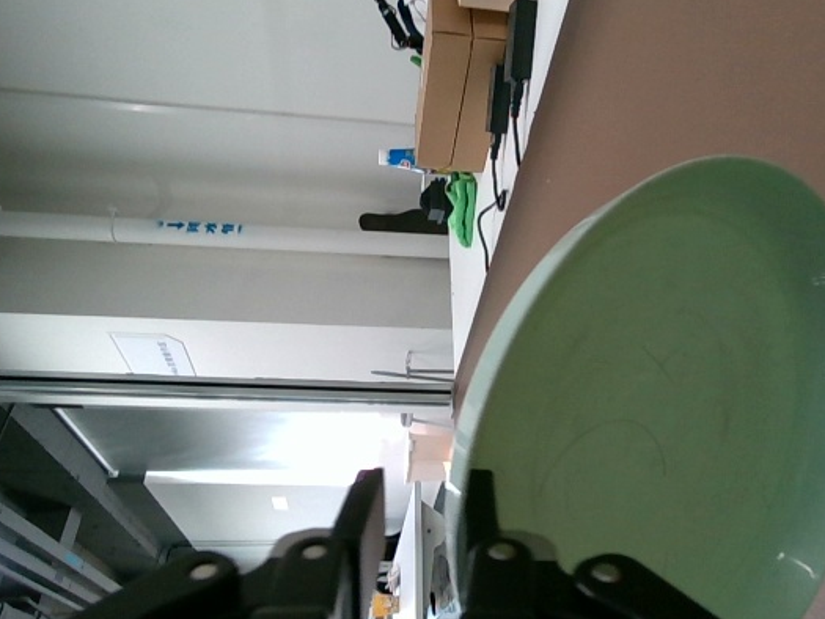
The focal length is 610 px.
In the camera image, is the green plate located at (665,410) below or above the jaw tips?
above
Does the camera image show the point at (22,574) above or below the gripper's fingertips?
below
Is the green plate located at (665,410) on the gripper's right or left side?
right
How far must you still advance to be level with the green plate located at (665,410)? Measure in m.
0.035
